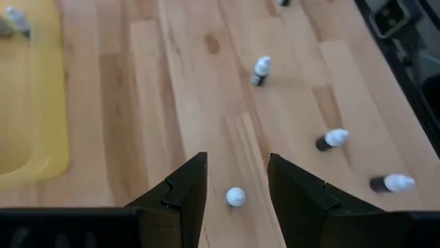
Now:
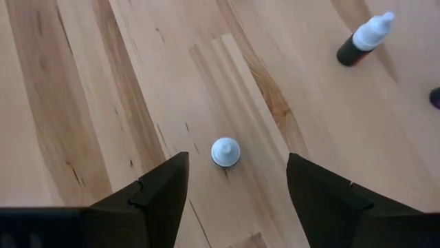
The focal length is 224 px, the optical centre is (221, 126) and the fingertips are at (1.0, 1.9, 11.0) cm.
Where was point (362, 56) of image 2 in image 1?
[331, 148]
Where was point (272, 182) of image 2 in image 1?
[261, 223]
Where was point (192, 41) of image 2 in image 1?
[221, 113]
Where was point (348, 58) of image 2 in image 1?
[322, 147]
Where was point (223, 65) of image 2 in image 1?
[240, 134]
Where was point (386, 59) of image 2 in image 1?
[347, 152]
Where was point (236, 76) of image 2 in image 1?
[247, 143]
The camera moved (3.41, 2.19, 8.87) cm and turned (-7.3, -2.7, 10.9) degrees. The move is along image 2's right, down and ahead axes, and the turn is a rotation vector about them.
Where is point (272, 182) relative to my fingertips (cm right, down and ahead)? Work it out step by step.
Match in image 1: (261, 223)
Lens distortion: small
With the camera's turn undone = (261, 223) rotated by (7.3, 2.7, -10.9) degrees = (284, 182)
Disparity in x = 284 - 272 = 12 px
Pixels from centre = 284 - 221 = 63 px
Depth = (focal length · move right - pixels from centre · move ahead) / disparity = (224 · 3.41 - 63 · 8.87) / 12 = (763.84 - 558.81) / 12 = 205.03 / 12 = 17.1 cm
Right of the camera = (x - centre x) · depth / focal length = (272 - 221) · 17.1 / 224 = 3.9 cm
Down from the camera = (y - centre y) · depth / focal length = (182 - 126) · 17.1 / 224 = 4.3 cm
From the fingertips = (right, down, depth) - fingertips = (3.9, 4.3, 17.1) - (1.0, 1.9, 11.0) = (2.9, 2.4, 6.1) cm
Is that point where the fingertips would close? no
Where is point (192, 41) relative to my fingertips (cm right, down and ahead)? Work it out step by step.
Match in image 1: (221, 113)
Lens distortion: small
With the camera's turn undone = (221, 113) rotated by (7.3, 2.7, -10.9) degrees = (226, 83)
Disparity in y = 83 - 41 = 42 px
Pixels from centre = 83 - 126 = -43 px
Depth = (focal length · move down - pixels from centre · move ahead) / disparity = (224 · 2.19 - (-43) · 8.87) / 42 = (490.56 - (-381.41)) / 42 = 871.97 / 42 = 20.8 cm
Right of the camera = (x - centre x) · depth / focal length = (192 - 221) · 20.8 / 224 = -2.7 cm
Down from the camera = (y - centre y) · depth / focal length = (41 - 126) · 20.8 / 224 = -7.9 cm
From the fingertips = (right, down, depth) - fingertips = (-2.7, -7.9, 20.8) - (1.0, 1.9, 11.0) = (-3.7, -9.8, 9.8) cm
Is that point where the fingertips would close? no
